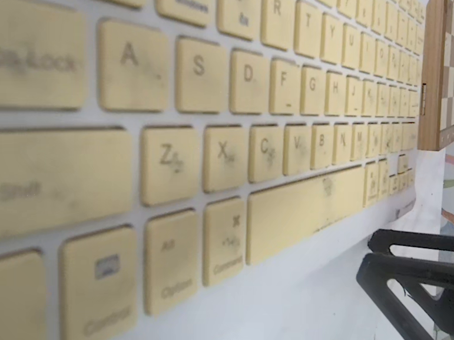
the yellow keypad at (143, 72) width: 13 millimeters.
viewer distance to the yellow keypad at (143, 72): 68 millimeters.
